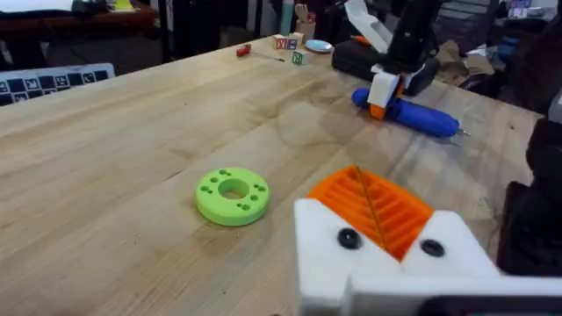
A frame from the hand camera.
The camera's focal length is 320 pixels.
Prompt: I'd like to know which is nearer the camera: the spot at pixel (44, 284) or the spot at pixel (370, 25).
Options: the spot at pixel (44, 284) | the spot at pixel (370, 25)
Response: the spot at pixel (44, 284)

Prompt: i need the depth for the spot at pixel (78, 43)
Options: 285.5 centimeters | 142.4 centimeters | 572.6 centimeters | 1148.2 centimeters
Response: 285.5 centimeters

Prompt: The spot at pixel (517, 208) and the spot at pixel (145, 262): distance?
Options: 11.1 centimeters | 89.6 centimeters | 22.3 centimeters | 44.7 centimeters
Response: 44.7 centimeters

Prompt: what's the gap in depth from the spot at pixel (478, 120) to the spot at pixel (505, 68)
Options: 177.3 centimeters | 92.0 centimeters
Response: 92.0 centimeters

